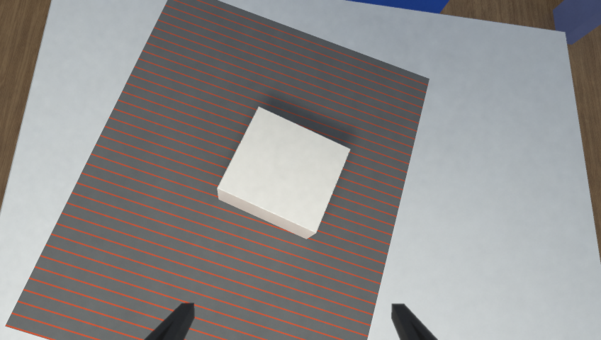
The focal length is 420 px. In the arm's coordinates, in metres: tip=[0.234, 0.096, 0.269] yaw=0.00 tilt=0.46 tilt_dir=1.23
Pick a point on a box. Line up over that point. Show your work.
Box: at (283, 173)
Spot straight below the gripper: (251, 295)
Error right in the picture: about 0.022 m
Error up in the picture: about 0.108 m
Picture right, in the arm's axes = (cos(yaw), sin(yaw)) = (cos(0.00), sin(0.00)) = (1.000, 0.000)
Picture up, in the arm's axes = (-sin(yaw), cos(yaw)) = (0.000, 1.000)
Move = error right * picture right + error up * picture up = 0.022 * (1.000, 0.000) + 0.108 * (0.000, 1.000) = (0.022, 0.108) m
Goal = tip + move = (0.234, 0.096) + (0.022, 0.108) = (0.256, 0.204) m
Distance to move = sqrt(0.022^2 + 0.108^2) = 0.110 m
Lined up already (within 0.02 m)? 0.110 >= 0.02, so no
